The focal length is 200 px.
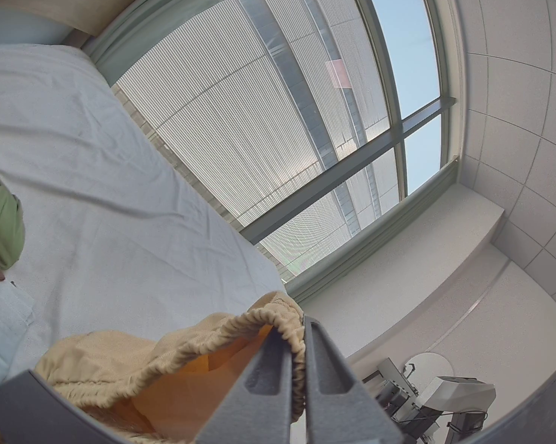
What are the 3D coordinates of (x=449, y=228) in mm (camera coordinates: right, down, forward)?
(2024, 87, 1808)

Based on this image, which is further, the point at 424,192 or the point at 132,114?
the point at 424,192

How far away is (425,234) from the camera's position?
1.93m

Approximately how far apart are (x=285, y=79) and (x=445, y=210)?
7.809 feet

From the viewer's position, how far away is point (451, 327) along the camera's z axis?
1.73 m

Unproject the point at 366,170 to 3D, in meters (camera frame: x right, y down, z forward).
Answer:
(0.782, -0.465, 1.603)

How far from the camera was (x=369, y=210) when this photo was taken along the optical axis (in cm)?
191.0

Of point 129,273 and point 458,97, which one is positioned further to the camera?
point 458,97

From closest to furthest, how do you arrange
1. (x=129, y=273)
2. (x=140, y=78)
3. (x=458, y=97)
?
(x=129, y=273) → (x=140, y=78) → (x=458, y=97)

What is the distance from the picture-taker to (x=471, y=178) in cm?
179.9

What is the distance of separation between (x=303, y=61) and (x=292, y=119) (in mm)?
394

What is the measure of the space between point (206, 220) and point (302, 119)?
2.985 ft

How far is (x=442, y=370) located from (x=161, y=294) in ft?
9.53

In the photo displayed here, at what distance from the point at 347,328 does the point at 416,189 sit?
170.9 cm

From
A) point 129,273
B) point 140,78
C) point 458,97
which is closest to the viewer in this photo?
point 129,273

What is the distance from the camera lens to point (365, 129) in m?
1.47

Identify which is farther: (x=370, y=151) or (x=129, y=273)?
(x=370, y=151)

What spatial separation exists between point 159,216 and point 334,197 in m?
1.37

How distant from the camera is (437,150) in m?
1.89

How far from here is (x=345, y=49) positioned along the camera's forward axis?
3.364 feet

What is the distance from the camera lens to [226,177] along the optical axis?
128.3 cm

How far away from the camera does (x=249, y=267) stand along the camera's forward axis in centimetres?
112.2

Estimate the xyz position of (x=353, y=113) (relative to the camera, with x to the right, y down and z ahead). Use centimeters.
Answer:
(58.5, -85.9, 134.0)
